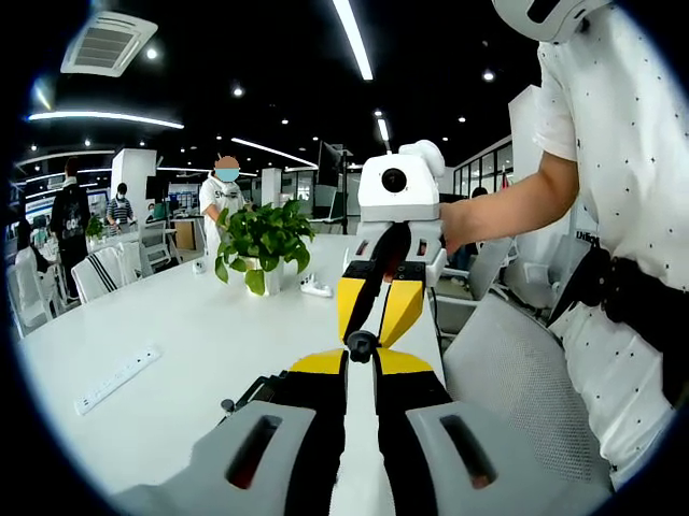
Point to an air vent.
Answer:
(108, 44)

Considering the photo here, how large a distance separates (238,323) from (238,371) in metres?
0.198

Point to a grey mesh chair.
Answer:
[518,364]

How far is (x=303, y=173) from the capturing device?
16.943 ft

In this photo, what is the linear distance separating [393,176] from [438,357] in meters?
0.418

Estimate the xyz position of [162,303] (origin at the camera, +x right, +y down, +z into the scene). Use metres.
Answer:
(-0.640, 0.199, 0.563)

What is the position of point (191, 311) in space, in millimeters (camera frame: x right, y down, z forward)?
(-490, 205, 561)

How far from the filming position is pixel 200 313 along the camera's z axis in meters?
0.559

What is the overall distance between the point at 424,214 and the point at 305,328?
0.475m

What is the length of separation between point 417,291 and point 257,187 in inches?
227.42

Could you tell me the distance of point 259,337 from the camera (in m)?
0.495

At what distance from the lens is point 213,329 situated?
0.495 metres

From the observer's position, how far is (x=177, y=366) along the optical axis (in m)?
0.330

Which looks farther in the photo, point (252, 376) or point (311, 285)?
point (311, 285)

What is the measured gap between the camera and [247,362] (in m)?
0.398

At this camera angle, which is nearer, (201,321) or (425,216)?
(425,216)

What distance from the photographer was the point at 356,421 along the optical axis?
0.275m

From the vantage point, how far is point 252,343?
1.529 feet

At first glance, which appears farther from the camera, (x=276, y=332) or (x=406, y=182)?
(x=276, y=332)
